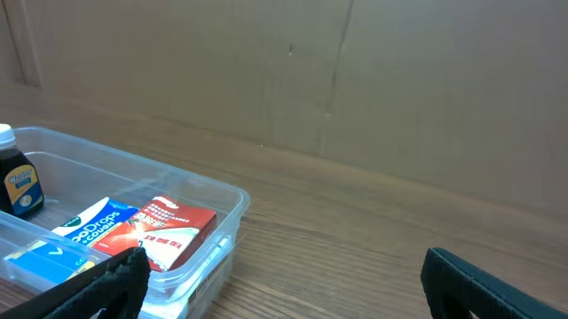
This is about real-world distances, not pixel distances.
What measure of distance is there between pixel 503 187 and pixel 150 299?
25.08 inches

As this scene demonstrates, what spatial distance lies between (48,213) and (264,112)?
1.400ft

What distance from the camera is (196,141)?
64.4 cm

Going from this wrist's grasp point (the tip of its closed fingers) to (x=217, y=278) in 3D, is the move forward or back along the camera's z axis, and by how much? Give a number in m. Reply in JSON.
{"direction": "forward", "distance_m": 0.188}

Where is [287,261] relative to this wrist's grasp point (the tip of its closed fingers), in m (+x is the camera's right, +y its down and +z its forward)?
(0.007, 0.093, 0.259)

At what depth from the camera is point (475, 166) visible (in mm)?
561

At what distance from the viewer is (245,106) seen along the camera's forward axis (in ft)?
2.181

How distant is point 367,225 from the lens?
0.442 meters

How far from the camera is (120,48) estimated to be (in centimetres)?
70.8

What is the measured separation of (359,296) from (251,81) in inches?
18.90

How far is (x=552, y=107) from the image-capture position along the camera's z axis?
1.611ft

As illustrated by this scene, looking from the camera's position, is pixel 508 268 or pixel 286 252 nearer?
pixel 286 252

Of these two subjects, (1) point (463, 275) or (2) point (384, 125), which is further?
(2) point (384, 125)

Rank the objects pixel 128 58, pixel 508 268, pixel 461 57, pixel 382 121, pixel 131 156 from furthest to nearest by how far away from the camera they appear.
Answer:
pixel 128 58
pixel 382 121
pixel 461 57
pixel 508 268
pixel 131 156

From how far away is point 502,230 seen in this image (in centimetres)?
47.3

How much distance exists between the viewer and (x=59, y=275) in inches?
9.97

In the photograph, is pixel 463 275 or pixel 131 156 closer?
pixel 463 275

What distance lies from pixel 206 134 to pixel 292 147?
8.23 inches

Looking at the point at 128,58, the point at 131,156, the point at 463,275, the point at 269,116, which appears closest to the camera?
the point at 463,275

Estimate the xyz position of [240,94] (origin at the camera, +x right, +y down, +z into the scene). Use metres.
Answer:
(-0.094, -0.146, 0.658)

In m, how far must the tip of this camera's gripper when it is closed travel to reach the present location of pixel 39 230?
0.247

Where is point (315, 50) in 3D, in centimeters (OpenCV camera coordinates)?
(6.8, -21.6, 57.7)

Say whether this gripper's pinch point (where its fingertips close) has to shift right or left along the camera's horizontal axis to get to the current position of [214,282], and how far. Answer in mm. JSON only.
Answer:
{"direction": "left", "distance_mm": 64}

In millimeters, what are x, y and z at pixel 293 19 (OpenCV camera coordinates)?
(24, -276, 569)

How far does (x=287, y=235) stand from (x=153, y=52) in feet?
1.830

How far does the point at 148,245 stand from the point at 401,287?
0.284 meters

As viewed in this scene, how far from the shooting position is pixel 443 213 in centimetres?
50.3
